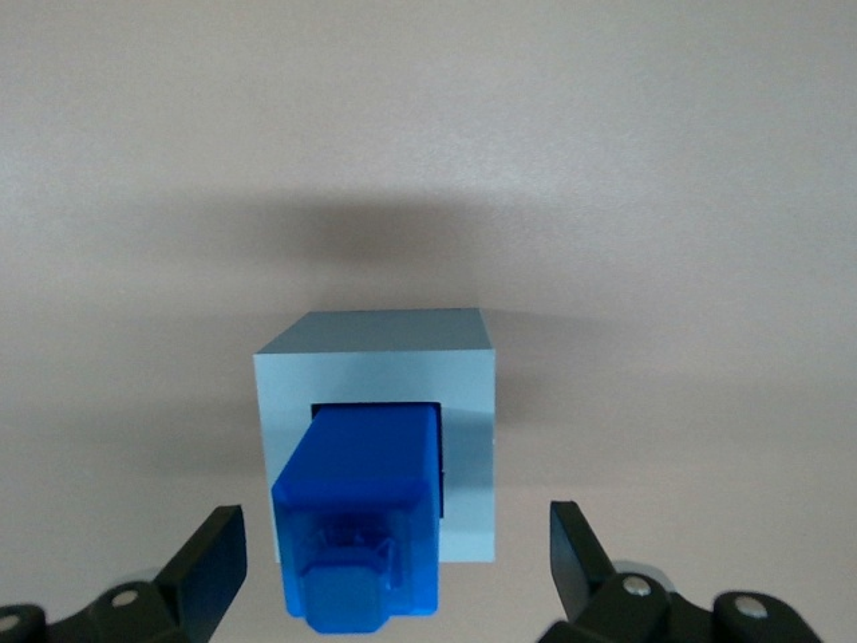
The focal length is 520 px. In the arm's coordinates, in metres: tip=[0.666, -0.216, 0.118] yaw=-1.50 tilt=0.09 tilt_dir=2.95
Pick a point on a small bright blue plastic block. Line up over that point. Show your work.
Small bright blue plastic block: at (355, 494)
Going straight down, the gripper lands at: (402, 499)
Gap right in the image ≈ -0.010 m
Gap up in the image ≈ 0.013 m
Image right, in the arm's axes = (cos(yaw), sin(yaw)) = (cos(-1.50), sin(-1.50)) = (0.071, -0.997)
Image up, in the arm's axes = (-sin(yaw), cos(yaw)) = (0.997, 0.071)
Move = gap right × image right + gap up × image up = -0.010 × (0.071, -0.997) + 0.013 × (0.997, 0.071) = (0.012, 0.011) m
Goal = tip + move = (0.666, -0.216) + (0.012, 0.011) = (0.678, -0.205) m
Length of the move = √(0.012² + 0.011²) = 0.016 m
Already lined up (within 0.02 m)? 0.016 < 0.02, so yes
